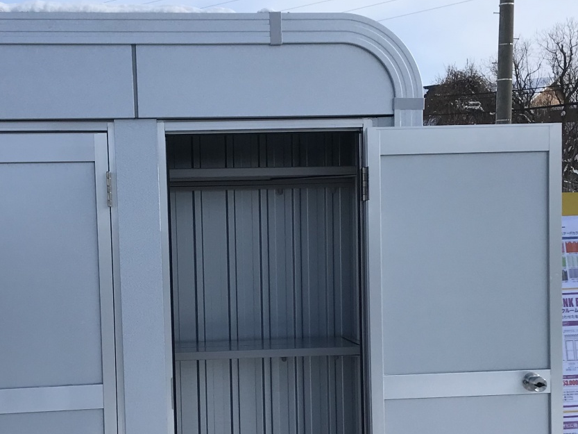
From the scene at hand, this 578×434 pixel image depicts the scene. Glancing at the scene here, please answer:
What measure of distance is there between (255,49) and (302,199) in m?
0.95

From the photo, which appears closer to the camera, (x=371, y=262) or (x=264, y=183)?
(x=371, y=262)

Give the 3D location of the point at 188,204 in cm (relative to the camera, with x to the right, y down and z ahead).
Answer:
(-40, -5, 363)

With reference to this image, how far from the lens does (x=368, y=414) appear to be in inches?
117

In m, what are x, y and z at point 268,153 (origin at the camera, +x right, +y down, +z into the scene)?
(-0.08, -0.25, 3.75)

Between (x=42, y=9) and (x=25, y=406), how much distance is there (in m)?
1.19

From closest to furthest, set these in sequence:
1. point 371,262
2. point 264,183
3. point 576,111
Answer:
point 371,262 → point 264,183 → point 576,111

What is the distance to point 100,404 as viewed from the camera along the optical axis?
2762 mm

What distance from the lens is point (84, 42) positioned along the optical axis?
2798 millimetres

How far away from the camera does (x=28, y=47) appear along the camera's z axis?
9.08ft

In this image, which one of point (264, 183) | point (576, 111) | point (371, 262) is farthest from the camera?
point (576, 111)

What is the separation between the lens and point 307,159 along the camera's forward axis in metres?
3.77

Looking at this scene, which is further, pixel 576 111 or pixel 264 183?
pixel 576 111

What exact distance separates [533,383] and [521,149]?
28.3 inches

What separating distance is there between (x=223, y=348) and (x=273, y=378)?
339 mm

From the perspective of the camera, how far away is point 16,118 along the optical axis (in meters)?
2.75

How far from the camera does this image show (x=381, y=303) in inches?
110

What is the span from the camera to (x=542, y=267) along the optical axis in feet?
9.44

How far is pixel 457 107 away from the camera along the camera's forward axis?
20986 millimetres

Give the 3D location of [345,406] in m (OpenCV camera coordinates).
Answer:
(0.23, 0.77, 3.72)

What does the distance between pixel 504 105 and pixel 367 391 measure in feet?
23.8

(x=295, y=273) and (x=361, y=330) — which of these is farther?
(x=295, y=273)

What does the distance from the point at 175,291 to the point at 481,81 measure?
21.3m
